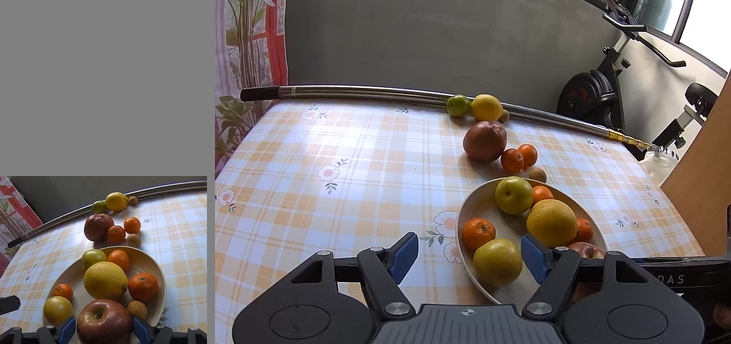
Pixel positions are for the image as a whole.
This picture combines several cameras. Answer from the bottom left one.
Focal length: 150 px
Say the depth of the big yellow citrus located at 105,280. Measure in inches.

Its depth is about 7.6 in.

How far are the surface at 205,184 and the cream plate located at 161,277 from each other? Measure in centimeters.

36.9 cm

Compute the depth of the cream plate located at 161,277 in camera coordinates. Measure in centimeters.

Close to 18.9 cm.

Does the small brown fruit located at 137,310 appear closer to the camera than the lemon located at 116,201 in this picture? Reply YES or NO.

YES

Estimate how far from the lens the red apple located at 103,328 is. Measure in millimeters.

Maybe 106 mm.

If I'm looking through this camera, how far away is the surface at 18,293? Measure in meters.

It's about 0.367 m away.

